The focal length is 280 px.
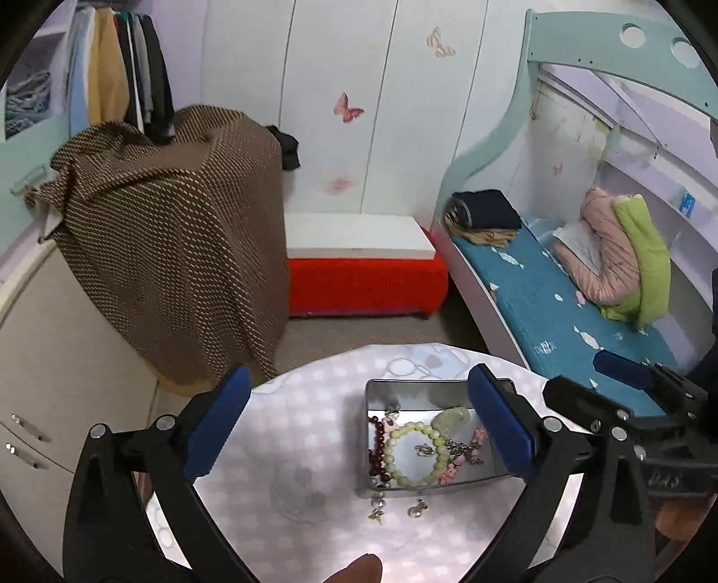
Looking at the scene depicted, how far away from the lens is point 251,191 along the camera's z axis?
0.575 m

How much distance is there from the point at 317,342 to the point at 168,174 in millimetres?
913

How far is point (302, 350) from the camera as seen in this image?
1.114 m

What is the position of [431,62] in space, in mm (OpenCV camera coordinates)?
(298, -936, 822)

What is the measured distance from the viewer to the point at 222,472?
18.9 cm

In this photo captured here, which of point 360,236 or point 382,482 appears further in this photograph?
point 360,236

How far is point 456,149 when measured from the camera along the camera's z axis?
1103 millimetres

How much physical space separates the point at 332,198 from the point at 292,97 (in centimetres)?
50.4

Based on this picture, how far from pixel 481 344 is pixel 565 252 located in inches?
24.77

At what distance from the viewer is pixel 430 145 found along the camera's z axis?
1090mm

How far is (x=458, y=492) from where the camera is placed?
0.197 meters

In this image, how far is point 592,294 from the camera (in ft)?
2.931

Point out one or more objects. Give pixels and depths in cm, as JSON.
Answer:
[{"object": "box", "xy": [494, 469], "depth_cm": 21.2}]

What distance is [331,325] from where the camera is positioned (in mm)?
1231

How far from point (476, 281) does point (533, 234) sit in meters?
0.663

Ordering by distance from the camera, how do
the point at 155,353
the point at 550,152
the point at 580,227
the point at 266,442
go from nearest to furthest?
the point at 266,442 → the point at 155,353 → the point at 580,227 → the point at 550,152

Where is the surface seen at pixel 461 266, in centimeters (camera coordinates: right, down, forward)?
(42.3, -9.1, 109.1)

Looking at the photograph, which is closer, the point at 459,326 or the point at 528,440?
the point at 528,440
